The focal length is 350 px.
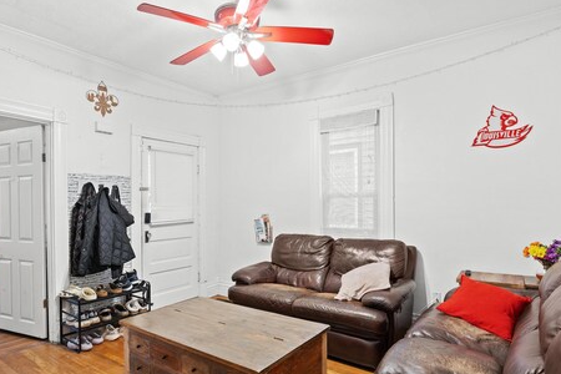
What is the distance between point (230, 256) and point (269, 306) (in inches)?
69.4

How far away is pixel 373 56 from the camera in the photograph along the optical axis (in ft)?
12.3

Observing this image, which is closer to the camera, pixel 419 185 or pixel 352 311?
pixel 352 311

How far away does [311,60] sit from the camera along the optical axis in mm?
3838

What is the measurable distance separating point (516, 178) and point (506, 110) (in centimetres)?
59

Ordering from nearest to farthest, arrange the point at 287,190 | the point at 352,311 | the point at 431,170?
the point at 352,311
the point at 431,170
the point at 287,190

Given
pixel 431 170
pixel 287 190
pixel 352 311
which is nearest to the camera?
pixel 352 311

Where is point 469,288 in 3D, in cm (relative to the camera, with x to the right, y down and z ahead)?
(128, 70, 241)

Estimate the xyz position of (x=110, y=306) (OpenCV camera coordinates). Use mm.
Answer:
(-1725, 1211, 3442)

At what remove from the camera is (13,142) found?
11.2ft

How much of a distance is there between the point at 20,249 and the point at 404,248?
3.65m

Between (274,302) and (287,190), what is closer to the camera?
(274,302)

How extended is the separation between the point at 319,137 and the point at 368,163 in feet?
2.15

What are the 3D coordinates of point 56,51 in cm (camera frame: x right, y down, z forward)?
(-207, -124, 328)

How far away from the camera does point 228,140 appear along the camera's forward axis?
4.89 meters

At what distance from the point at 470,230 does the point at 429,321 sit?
1311 mm

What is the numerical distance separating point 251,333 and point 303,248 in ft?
5.84

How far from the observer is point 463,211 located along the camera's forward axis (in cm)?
328

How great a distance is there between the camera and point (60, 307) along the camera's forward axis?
10.1 feet

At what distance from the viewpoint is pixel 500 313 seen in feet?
7.17

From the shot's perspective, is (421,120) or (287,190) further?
(287,190)

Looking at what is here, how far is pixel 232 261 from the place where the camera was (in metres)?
4.75

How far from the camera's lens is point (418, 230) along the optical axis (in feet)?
11.5
